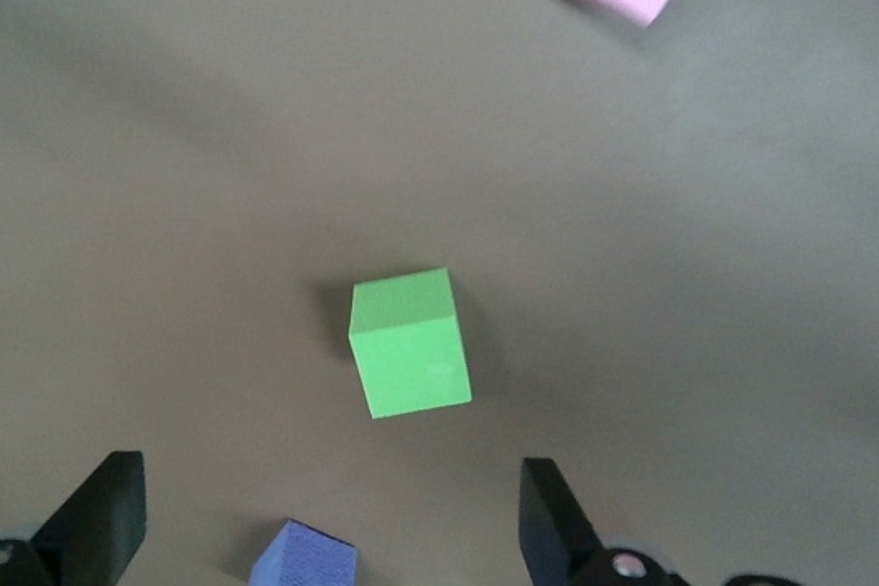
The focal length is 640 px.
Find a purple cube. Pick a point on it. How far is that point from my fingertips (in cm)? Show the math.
Where the fingertips would meet: at (333, 488), depth ≈ 16.4 cm
Purple cube: at (302, 583), depth ≈ 43.6 cm
Forward = object depth − fingertip depth = 43.6 − 16.4 = 27.2 cm
Right of the fingertips ≈ -3.9 cm
Down from the fingertips ≈ 16.9 cm
Straight-line distance = √(forward² + right² + down²) = √(27.2² + (-3.9)² + 16.9²) = 32.3 cm
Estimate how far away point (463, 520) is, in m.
0.483
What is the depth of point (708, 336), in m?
0.417
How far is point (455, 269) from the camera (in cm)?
40.2
